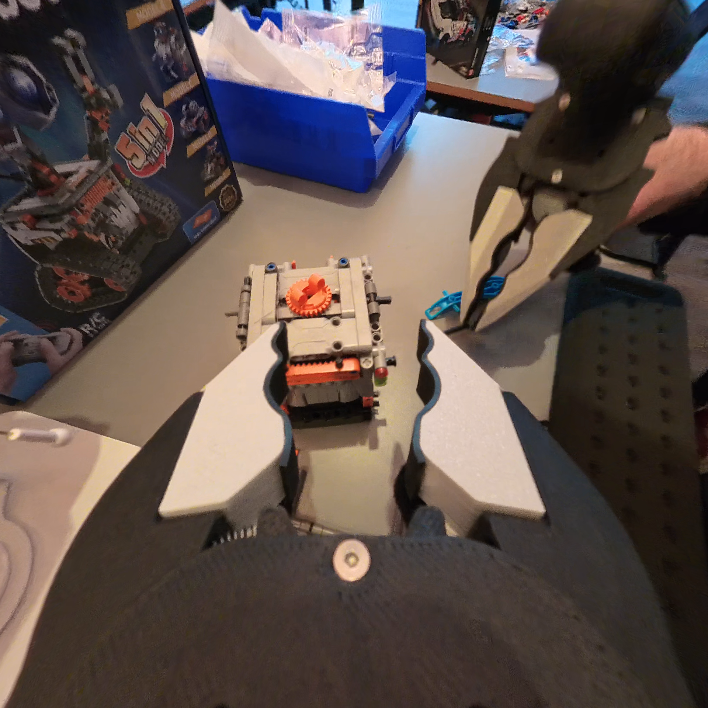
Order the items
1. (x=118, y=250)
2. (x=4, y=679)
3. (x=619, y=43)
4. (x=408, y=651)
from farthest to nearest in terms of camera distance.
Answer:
1. (x=118, y=250)
2. (x=4, y=679)
3. (x=619, y=43)
4. (x=408, y=651)

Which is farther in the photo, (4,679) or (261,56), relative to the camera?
(261,56)

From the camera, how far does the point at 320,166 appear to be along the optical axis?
38.2 centimetres

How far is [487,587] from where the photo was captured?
0.046 metres

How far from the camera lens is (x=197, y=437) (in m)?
0.075

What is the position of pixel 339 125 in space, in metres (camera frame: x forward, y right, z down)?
(0.325, -0.016, -0.250)

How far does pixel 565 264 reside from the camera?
7.77 inches

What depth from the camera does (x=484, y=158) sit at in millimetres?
431

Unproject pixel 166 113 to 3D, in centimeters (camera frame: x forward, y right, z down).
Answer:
(26.3, -16.5, -21.3)

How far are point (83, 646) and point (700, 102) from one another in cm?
391.9

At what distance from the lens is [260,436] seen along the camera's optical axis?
7.6 cm

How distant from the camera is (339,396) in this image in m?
0.221

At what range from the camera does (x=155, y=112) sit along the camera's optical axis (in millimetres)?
256

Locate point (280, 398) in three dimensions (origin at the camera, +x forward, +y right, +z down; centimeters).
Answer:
(10.8, -2.7, 1.6)

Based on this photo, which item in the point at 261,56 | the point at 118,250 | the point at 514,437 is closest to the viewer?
the point at 514,437

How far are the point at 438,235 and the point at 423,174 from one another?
12.2 cm

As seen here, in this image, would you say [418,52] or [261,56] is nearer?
[261,56]

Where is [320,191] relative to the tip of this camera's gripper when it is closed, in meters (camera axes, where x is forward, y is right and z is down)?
(0.249, -0.045, -0.203)

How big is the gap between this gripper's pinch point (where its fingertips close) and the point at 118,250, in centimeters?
26.7

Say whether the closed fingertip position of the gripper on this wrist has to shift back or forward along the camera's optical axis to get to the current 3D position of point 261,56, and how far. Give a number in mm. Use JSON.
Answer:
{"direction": "forward", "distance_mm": 154}

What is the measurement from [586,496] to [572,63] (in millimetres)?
166

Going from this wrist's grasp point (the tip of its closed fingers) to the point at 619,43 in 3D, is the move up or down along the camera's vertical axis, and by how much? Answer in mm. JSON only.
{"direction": "up", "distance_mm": 101}

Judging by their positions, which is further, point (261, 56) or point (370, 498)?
point (261, 56)

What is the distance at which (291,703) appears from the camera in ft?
0.119

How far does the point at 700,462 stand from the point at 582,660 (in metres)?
0.299

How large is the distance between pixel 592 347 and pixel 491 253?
13.4cm

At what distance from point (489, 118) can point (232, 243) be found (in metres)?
1.585
